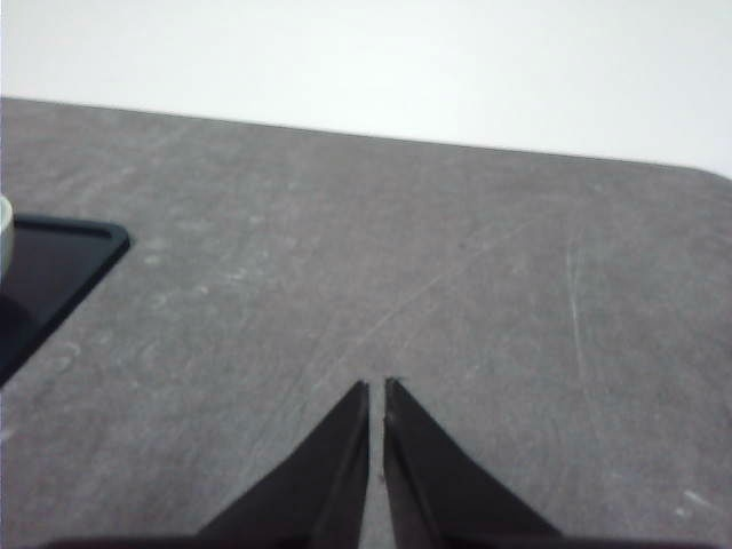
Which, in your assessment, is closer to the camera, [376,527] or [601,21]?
[376,527]

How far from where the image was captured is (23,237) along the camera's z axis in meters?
0.402

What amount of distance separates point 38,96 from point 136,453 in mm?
653

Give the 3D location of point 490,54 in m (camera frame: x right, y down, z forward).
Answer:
(0.142, -0.273, 0.647)

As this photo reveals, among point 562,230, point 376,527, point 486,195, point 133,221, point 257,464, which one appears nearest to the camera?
point 376,527

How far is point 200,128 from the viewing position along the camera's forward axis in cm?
66.5

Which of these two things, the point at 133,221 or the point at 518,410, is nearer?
the point at 518,410

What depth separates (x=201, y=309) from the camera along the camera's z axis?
0.351 meters

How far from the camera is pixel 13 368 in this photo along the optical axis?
28.7 centimetres

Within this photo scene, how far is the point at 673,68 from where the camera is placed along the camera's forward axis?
0.644 meters

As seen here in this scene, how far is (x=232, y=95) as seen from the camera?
689 mm

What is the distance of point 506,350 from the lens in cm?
34.3

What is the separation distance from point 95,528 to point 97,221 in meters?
0.292

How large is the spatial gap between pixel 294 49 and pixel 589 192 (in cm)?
40.1

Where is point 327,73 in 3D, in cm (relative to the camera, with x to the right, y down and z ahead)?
(-6.2, -25.7, 66.9)

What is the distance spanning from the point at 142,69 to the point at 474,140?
44.7cm

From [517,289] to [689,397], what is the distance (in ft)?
0.443

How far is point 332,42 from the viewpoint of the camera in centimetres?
64.9

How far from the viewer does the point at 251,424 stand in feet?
0.894

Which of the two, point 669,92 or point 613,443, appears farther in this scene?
point 669,92

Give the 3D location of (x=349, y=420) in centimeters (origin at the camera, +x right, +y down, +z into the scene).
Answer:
(-0.5, 2.9, 10.2)

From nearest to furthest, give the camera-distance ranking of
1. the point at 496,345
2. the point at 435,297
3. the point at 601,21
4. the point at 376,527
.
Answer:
the point at 376,527 → the point at 496,345 → the point at 435,297 → the point at 601,21

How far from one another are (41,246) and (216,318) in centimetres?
16.2
